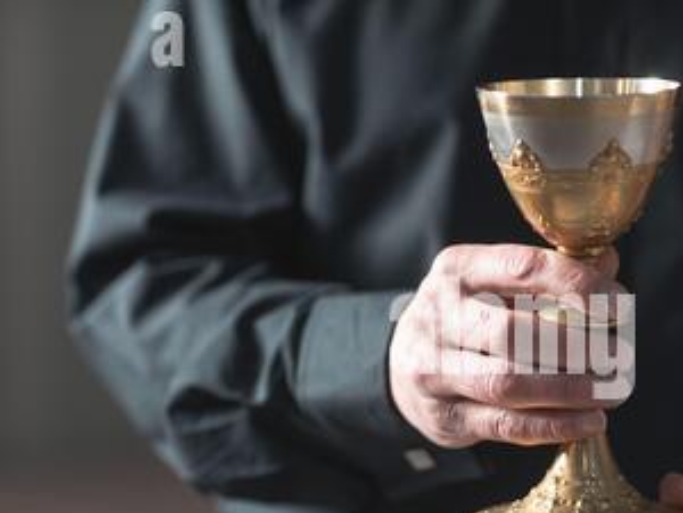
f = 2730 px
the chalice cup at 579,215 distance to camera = 118.6 centimetres
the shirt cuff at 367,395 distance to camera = 132.7 centimetres
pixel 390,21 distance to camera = 145.7 centimetres
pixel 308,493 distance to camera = 142.9 centimetres
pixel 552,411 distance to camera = 118.1 centimetres
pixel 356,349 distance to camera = 133.3 centimetres
